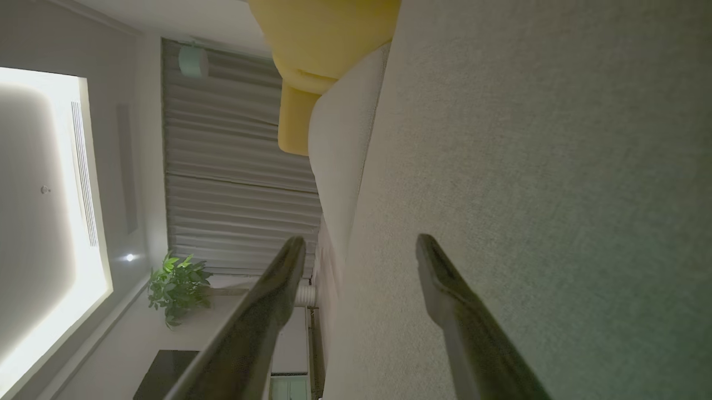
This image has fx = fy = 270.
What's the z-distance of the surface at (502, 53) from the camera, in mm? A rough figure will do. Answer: 153 millimeters.
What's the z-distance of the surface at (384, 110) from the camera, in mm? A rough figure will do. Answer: 346 millimeters.
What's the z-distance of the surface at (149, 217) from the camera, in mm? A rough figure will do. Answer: 3546 millimeters.
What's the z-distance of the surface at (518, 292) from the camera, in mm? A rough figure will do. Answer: 131 millimeters.
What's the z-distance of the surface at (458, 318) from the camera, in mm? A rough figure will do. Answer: 71 millimeters.
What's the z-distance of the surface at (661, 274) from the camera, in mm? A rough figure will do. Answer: 83 millimeters.
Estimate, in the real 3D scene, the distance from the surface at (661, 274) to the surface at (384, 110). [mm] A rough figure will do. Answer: My estimate is 313 millimeters.
